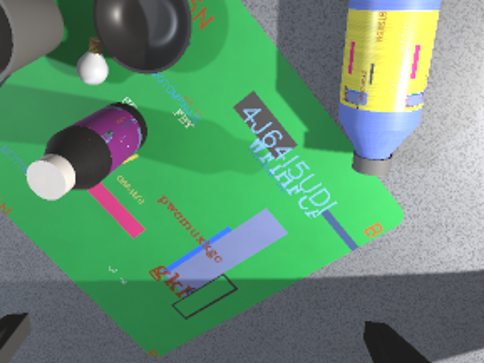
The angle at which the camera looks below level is 64°.
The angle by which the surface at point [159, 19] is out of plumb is 90°.
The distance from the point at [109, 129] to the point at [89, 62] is 66 millimetres.
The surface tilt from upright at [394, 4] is 84°.
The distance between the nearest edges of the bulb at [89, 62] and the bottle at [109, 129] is 21 millimetres.
